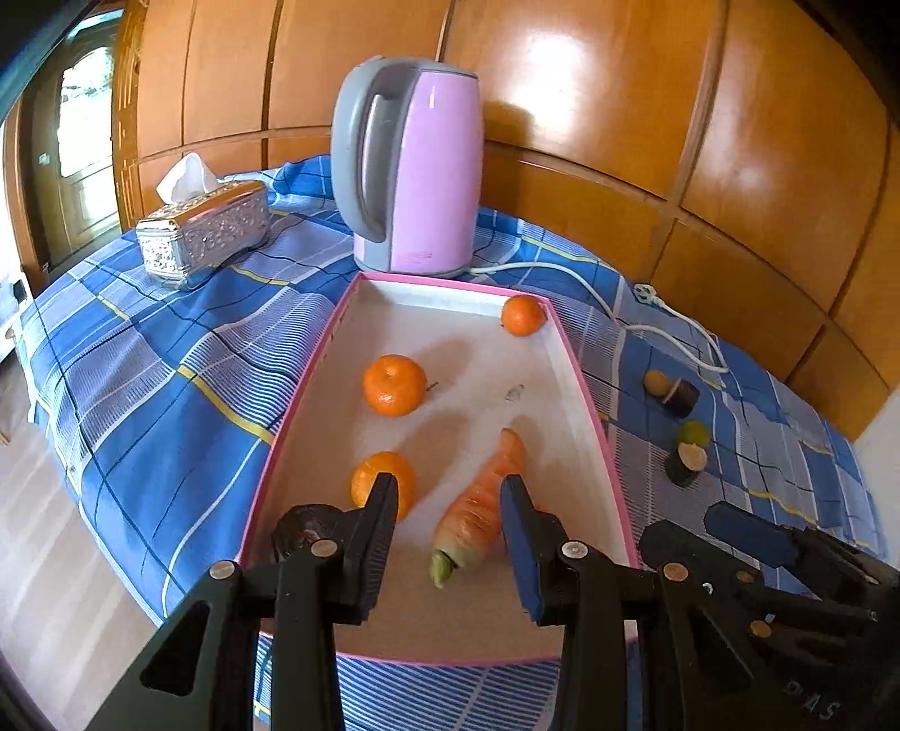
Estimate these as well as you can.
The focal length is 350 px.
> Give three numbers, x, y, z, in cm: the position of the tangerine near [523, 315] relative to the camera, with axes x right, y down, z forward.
6.7, -6.6, 29.1
